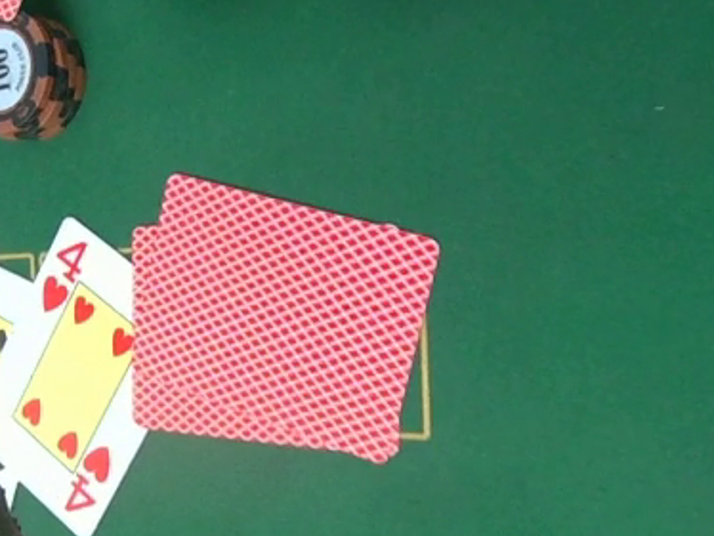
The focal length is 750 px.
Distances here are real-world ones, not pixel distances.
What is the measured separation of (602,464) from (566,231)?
0.190 ft

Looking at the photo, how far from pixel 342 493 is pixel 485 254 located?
0.078m

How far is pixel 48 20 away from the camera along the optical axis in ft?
0.786

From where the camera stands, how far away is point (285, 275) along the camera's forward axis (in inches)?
8.42

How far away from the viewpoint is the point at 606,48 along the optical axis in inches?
7.07

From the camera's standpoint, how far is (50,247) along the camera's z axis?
248 millimetres

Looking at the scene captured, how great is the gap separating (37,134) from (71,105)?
0.048 ft

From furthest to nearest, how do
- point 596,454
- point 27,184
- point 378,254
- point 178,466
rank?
point 27,184, point 178,466, point 378,254, point 596,454

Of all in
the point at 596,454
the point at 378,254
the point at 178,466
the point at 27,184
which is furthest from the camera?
the point at 27,184

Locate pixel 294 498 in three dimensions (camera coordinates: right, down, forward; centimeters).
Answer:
(-1.8, 6.6, 21.5)

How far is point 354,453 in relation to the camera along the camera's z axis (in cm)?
20.7

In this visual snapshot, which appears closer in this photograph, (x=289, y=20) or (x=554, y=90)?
(x=554, y=90)

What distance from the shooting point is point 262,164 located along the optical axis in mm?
217

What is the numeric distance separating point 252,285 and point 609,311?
10.0 centimetres

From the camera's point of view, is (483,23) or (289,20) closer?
(483,23)

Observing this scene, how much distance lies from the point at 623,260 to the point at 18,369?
0.648ft

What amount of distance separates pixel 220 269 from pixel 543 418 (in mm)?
101

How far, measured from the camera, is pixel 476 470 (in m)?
0.194

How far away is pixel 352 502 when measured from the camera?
208 mm

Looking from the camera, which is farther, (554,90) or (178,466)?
(178,466)

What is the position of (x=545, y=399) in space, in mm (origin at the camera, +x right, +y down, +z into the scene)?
(47, 33, 187)

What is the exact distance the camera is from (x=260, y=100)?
217 mm

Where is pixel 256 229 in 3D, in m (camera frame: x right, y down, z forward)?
(-0.029, -0.011, 0.218)
